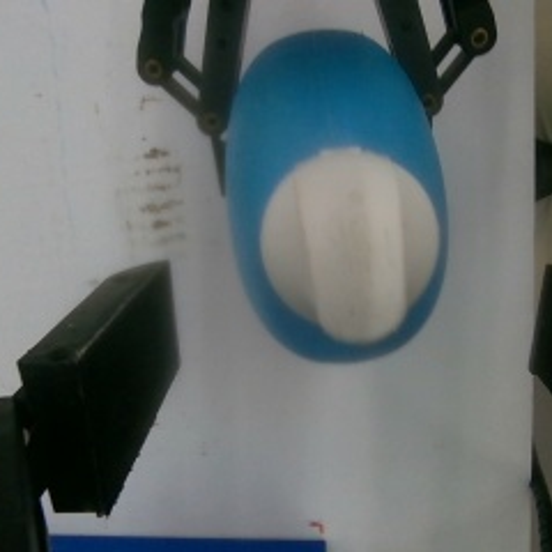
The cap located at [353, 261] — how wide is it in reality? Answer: 3 cm.
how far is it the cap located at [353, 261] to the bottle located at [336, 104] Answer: 4 cm.
